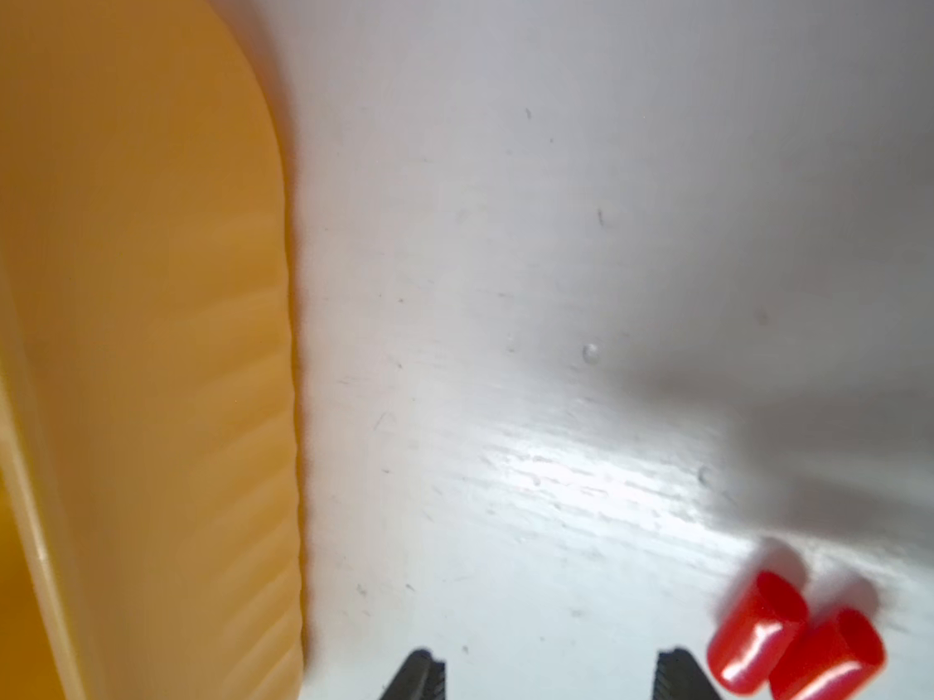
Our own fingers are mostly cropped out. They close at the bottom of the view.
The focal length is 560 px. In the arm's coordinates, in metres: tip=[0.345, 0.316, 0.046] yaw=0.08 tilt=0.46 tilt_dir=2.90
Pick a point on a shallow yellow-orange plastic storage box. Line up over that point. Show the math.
Shallow yellow-orange plastic storage box: pixel (23, 438)
Going straight down, the gripper lands at: (609, 553)
Gap right in the image ≈ -0.069 m
Gap up in the image ≈ 0.041 m
Image right, in the arm's axes = (cos(yaw), sin(yaw)) = (cos(0.08), sin(0.08)) = (0.997, 0.080)
Image up, in the arm's axes = (-sin(yaw), cos(yaw)) = (-0.080, 0.997)
Move = gap right × image right + gap up × image up = -0.069 × (0.997, 0.080) + 0.041 × (-0.080, 0.997) = (-0.072, 0.035) m
Goal = tip + move = (0.345, 0.316) + (-0.072, 0.035) = (0.273, 0.351) m
Distance to move = √((-0.072)² + 0.035²) = 0.080 m
Lined up already (within 0.02 m)? 0.080 ≥ 0.02, so no
